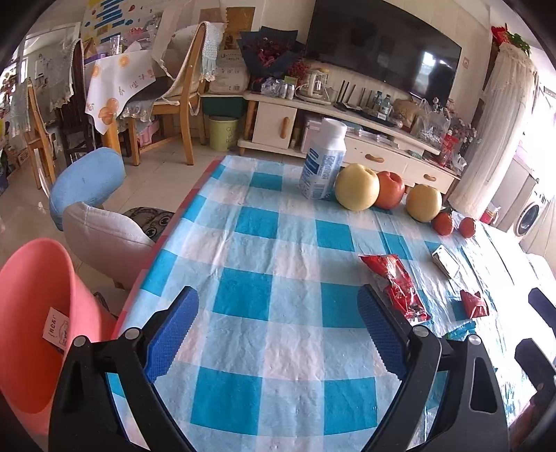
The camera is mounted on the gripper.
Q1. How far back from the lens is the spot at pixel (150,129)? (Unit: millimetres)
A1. 1308 mm

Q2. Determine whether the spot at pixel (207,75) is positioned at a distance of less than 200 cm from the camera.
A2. yes

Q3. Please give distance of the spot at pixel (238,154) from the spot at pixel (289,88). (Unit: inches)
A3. 22.4 in

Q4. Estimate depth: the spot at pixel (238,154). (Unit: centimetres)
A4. 140.3 cm

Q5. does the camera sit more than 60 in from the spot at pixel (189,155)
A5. no

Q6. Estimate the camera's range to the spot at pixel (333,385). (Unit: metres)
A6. 0.154 m

